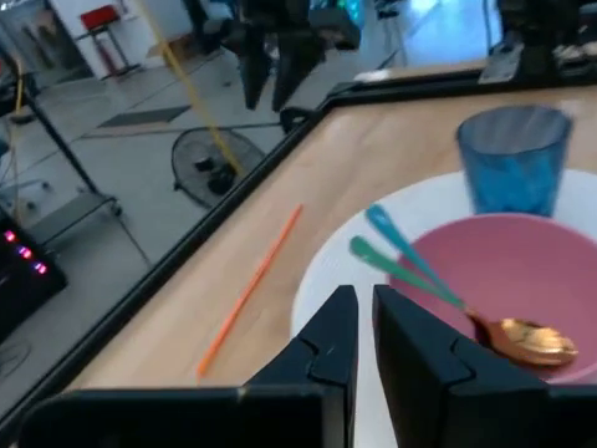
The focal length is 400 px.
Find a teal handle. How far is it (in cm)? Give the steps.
Pixel: (362, 249)
Endpoints: (350, 241), (442, 299)
Size in pixels = sqrt((442 - 350)^2 + (299 - 241)^2) = 109 px
Physical size: about 8.2 cm
Depth = focal length * physical size / size in pixels = 400 * 8.2 / 109 = 30.1 cm
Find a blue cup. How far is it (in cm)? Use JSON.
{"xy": [514, 136], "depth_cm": 35.8}
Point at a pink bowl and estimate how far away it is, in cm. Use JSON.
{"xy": [525, 269], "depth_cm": 30.4}
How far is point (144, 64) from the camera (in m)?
5.891
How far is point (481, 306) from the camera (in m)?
0.318
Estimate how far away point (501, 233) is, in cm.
30.9
